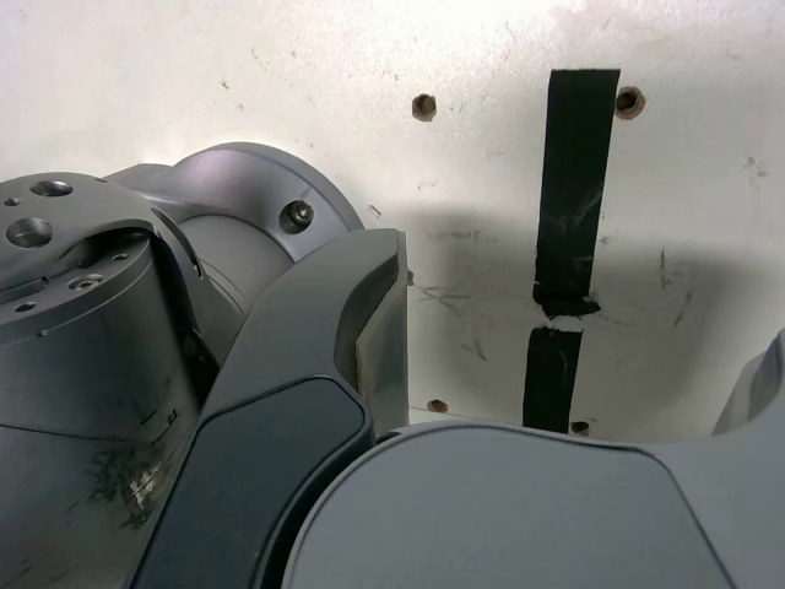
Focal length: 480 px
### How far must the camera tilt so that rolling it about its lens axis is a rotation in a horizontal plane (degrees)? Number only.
35

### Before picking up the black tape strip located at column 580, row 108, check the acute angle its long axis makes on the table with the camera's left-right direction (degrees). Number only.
83

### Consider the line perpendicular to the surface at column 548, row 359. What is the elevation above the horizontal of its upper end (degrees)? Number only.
90

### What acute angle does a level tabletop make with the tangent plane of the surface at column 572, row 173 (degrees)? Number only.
0

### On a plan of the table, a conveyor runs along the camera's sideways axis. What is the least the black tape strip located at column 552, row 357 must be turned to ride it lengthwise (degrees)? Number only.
86

